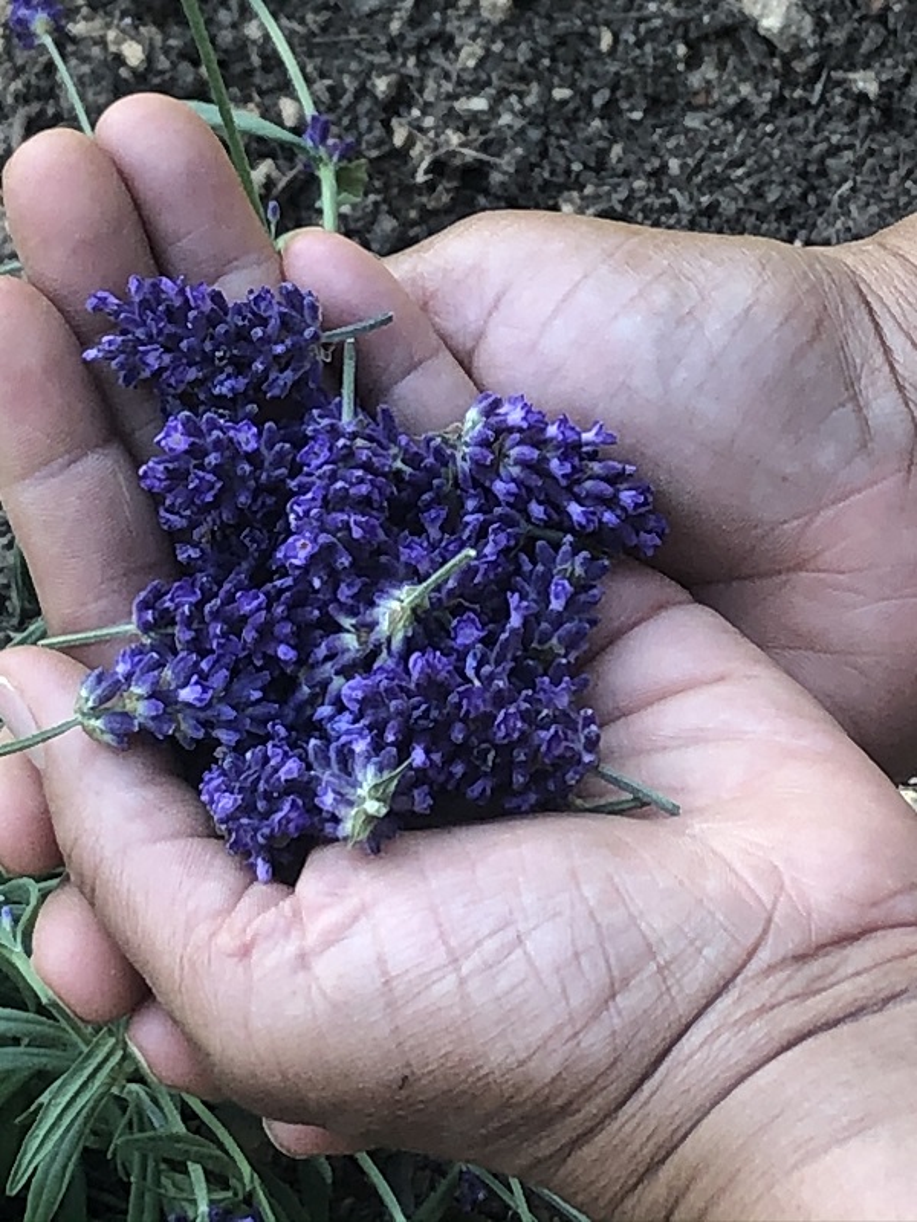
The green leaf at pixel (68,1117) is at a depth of 0.452m.
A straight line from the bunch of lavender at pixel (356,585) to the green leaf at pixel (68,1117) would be 0.114m long.
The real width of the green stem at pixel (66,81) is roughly 0.002m.
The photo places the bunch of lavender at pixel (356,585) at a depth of 0.423m.
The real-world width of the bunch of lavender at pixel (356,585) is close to 0.095m.
